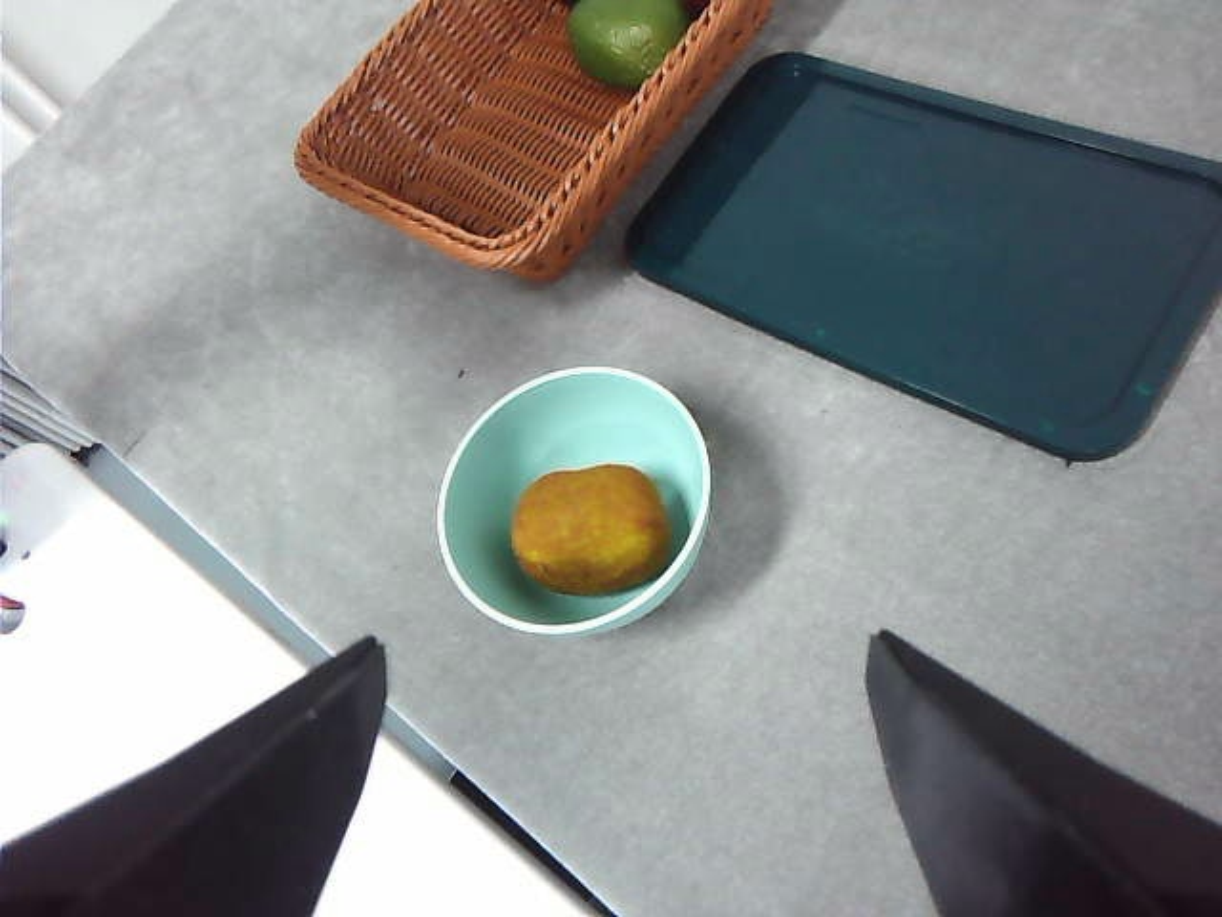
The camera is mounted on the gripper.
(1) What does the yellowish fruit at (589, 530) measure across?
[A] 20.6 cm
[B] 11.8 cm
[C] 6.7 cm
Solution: [C] 6.7 cm
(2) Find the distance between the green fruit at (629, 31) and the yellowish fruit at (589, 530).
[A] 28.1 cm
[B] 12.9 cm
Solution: [A] 28.1 cm
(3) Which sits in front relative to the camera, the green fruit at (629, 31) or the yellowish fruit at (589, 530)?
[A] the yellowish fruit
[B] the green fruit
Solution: [A] the yellowish fruit
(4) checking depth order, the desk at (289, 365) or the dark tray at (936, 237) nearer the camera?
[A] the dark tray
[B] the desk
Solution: [A] the dark tray
